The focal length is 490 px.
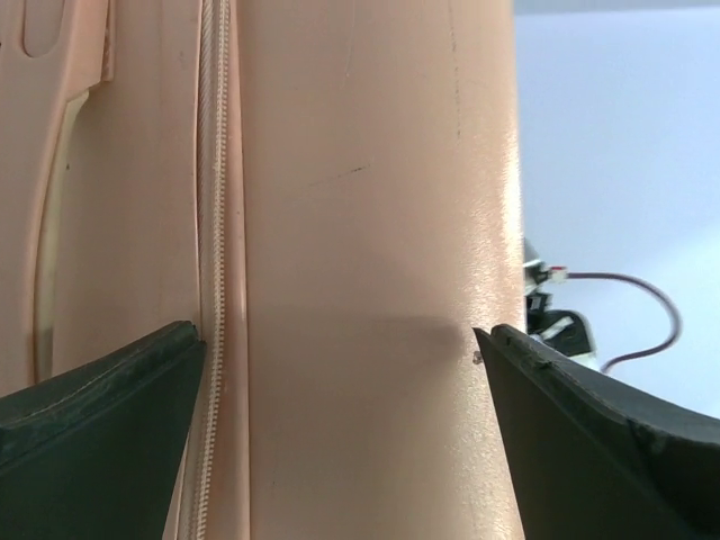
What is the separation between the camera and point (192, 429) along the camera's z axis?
136mm

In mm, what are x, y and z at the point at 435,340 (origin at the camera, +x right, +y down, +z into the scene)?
(24, 22, 152)

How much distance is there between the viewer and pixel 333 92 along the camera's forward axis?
0.495 ft

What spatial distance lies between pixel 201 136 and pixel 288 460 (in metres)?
0.099

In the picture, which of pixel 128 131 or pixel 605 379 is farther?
pixel 128 131

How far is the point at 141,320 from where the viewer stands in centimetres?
14.4

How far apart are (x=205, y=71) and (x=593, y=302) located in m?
0.880

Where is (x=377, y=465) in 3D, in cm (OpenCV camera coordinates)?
(0.5, 6.1, 15.0)

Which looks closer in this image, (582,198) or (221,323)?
(221,323)

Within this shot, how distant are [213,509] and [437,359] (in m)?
0.079

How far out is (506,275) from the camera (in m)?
0.161

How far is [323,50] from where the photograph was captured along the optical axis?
15.0cm

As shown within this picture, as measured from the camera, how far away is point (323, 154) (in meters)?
0.150

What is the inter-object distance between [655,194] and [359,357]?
856 mm

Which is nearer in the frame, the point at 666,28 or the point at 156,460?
the point at 156,460

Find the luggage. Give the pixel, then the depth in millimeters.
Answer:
[359,203], 150 millimeters

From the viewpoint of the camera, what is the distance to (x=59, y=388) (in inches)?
3.59

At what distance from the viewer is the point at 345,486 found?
150 mm
